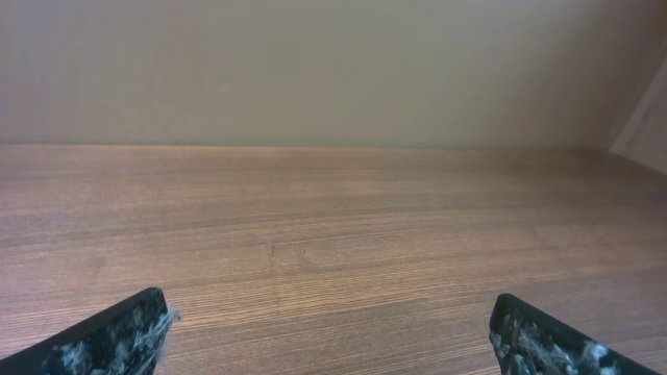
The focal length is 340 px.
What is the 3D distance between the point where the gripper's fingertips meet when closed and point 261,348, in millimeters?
211

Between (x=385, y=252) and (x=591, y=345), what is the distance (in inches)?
13.38

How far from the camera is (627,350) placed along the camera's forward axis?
32.2 centimetres

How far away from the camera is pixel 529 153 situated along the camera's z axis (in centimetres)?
78.9

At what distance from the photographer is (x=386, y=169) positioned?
602mm

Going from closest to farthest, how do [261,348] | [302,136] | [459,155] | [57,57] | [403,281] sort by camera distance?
[261,348], [403,281], [57,57], [302,136], [459,155]

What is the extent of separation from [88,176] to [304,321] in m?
0.371

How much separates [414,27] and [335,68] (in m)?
0.159

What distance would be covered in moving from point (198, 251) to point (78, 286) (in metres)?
0.106

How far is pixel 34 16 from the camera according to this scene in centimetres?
44.9

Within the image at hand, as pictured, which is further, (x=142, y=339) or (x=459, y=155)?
(x=459, y=155)

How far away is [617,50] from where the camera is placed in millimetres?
747

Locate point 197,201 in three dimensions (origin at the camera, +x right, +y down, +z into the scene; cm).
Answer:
(-17.9, 1.7, 44.1)

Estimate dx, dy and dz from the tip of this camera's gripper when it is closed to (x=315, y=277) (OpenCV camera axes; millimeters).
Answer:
(-19, 59, 256)

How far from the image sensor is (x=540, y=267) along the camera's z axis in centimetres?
41.8

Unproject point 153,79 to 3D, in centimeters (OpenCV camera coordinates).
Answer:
(-28.5, -17.2, 52.9)

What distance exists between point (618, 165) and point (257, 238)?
879mm

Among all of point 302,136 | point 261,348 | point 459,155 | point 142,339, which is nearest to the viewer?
point 142,339

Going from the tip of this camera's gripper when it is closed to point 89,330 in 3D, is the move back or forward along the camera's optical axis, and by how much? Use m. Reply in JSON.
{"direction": "back", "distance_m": 0.029}

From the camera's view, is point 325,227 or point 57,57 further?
point 57,57

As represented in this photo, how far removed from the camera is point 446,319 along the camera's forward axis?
32.6 cm

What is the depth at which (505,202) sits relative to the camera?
21.89 inches

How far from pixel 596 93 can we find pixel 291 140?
73.2 centimetres

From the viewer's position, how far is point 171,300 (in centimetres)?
30.2

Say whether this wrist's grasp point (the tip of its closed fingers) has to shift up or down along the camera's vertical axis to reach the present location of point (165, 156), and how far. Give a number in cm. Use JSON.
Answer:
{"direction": "up", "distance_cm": 8.4}

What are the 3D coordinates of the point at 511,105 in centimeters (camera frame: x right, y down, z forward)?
(39.2, -18.4, 74.4)

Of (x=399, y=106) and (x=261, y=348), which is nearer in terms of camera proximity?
(x=261, y=348)
